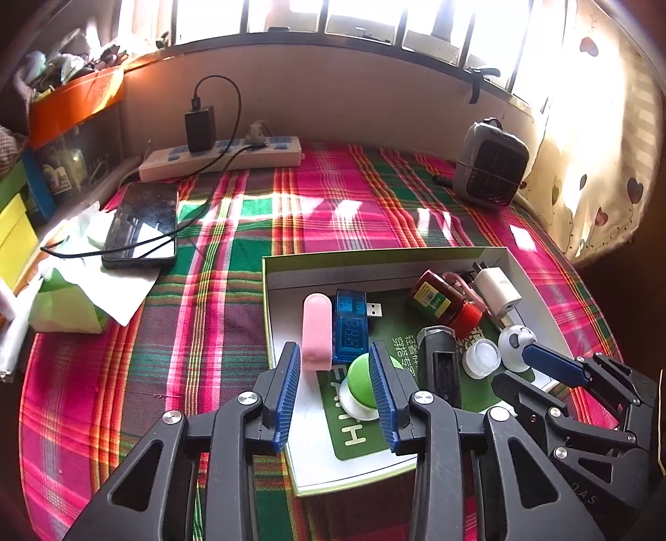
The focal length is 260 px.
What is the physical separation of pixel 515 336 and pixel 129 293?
0.316 meters

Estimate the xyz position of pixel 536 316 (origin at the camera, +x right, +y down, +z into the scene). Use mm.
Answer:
(200, 33, 192)

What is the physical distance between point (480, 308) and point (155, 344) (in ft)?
0.867

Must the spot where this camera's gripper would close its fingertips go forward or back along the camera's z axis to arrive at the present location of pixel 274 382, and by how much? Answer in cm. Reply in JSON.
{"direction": "back", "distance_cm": 4.2}

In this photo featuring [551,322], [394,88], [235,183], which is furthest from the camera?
[394,88]

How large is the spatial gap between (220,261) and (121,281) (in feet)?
0.306

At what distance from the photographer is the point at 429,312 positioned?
0.182 m

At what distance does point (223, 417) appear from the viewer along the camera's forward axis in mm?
67

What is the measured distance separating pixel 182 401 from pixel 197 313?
0.068 meters

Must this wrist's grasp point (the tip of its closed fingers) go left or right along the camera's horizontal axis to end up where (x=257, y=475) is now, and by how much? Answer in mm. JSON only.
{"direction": "left", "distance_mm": 42}

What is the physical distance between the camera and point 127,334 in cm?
15.2

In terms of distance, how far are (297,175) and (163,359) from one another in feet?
0.914

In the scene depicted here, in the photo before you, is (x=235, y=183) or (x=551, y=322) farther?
(x=235, y=183)

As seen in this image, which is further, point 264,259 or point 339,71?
point 339,71

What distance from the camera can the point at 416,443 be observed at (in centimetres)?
6.4

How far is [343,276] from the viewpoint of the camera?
202 millimetres

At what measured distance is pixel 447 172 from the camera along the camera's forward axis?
43.0 cm

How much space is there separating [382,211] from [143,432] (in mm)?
317

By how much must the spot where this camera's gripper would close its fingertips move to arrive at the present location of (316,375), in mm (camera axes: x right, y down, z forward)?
(-10, 25, 26)

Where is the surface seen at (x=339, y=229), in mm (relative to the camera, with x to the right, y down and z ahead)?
(7, -55, 260)

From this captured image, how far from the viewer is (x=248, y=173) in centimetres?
32.2

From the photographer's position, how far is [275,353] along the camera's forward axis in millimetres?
163

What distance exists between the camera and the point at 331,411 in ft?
0.466

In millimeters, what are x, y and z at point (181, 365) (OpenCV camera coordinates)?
(-103, 57, 147)

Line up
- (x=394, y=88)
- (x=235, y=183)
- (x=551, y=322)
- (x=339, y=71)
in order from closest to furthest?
(x=551, y=322) < (x=235, y=183) < (x=339, y=71) < (x=394, y=88)

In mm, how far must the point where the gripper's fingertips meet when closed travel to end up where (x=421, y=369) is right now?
70

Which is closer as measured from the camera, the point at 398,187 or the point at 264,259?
the point at 264,259
